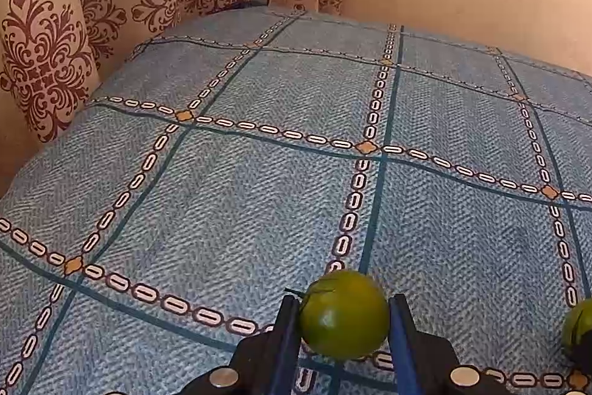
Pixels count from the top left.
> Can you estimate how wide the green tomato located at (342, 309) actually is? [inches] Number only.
1.1
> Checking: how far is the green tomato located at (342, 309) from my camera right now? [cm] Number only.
10.8
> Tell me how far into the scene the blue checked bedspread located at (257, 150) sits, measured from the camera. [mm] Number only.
219
